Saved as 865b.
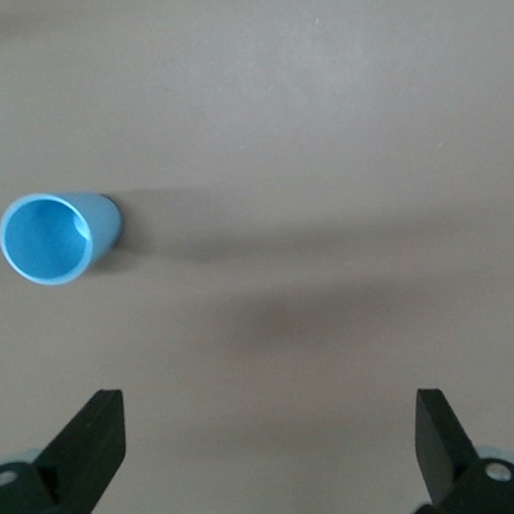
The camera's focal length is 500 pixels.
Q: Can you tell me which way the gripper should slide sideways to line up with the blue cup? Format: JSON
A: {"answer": "left"}
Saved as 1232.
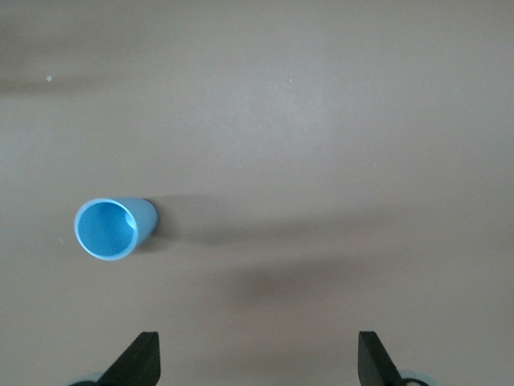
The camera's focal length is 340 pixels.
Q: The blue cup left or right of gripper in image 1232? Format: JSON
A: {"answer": "left"}
